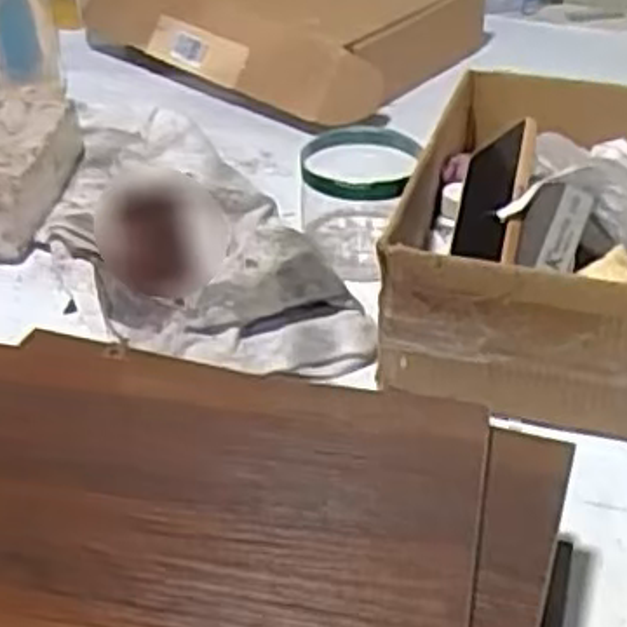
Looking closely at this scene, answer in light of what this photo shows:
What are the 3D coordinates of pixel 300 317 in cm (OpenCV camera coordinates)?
(-1.0, 0.3, 80.4)

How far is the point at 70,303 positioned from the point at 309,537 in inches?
17.22

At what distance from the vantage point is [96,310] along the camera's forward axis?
0.873 metres

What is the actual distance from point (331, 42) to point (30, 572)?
2.423 feet

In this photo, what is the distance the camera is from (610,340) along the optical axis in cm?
66.1

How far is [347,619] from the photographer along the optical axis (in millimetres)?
466

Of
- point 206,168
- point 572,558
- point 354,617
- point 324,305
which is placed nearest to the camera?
point 354,617

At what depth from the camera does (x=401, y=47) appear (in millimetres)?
1136

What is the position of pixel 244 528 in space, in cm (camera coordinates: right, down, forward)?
(-3.4, 10.5, 51.5)

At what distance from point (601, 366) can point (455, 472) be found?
0.626 feet

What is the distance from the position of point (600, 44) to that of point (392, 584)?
1067mm

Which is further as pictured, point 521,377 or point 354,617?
point 521,377

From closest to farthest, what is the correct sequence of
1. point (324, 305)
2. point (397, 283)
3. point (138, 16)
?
point (397, 283)
point (324, 305)
point (138, 16)

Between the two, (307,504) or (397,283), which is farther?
(397,283)

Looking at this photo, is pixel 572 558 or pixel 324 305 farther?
pixel 324 305

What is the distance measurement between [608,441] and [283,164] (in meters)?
0.497

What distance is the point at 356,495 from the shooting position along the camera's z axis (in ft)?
1.740

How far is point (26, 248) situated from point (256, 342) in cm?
27.5

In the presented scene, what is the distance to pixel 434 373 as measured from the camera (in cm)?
73.3

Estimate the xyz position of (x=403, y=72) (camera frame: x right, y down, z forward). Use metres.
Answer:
(0.101, -0.271, 1.163)

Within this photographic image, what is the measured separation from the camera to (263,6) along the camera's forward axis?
1.181 m

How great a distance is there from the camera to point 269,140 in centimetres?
114.2

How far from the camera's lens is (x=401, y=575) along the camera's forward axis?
484 mm
